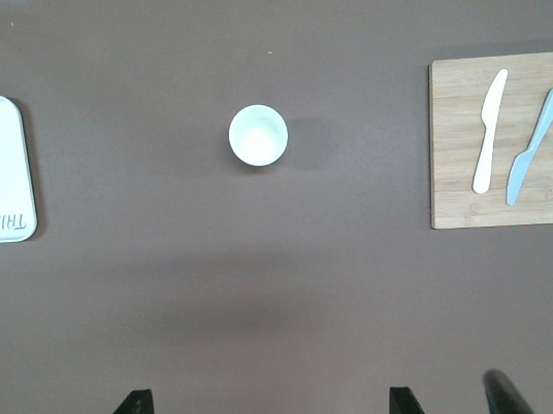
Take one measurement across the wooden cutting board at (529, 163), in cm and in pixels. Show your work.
Physical size ≈ 23.7 cm
Opposite edges: (524, 54), (533, 223)
Apparent size = sqrt((533 - 524)^2 + (223 - 54)^2) = 169 px
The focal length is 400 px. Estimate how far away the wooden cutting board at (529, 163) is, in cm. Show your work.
Depth = focal length * physical size / apparent size = 400 * 23.7 / 169 = 56.1 cm
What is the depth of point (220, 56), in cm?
57.9
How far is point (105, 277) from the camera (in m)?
0.632
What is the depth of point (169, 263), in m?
0.624
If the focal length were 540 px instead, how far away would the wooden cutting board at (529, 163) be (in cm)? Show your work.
Depth = focal length * physical size / apparent size = 540 * 23.7 / 169 = 75.7 cm
